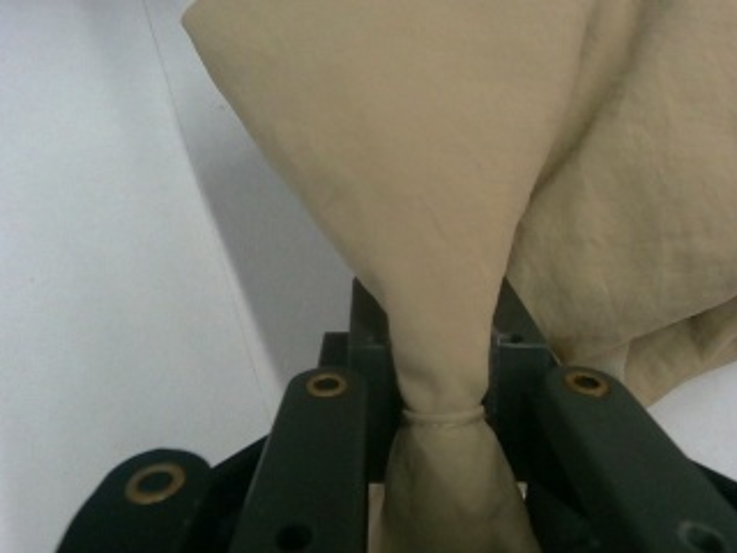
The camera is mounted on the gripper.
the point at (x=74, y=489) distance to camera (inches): 5.2
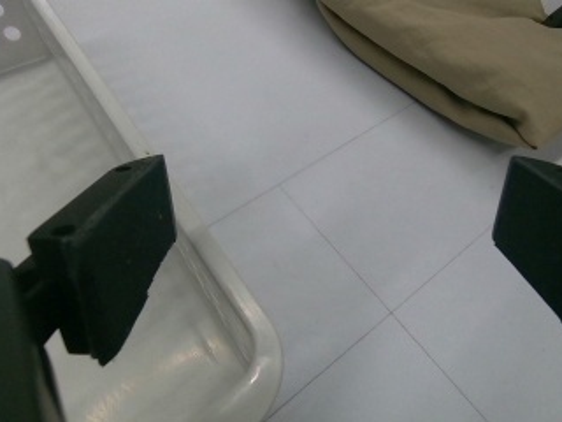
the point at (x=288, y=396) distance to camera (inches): 6.3
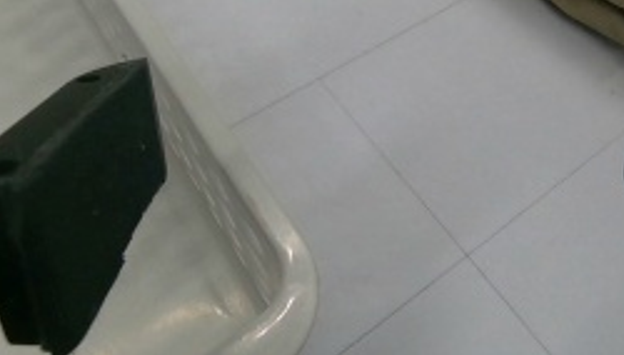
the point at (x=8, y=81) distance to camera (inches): 8.7
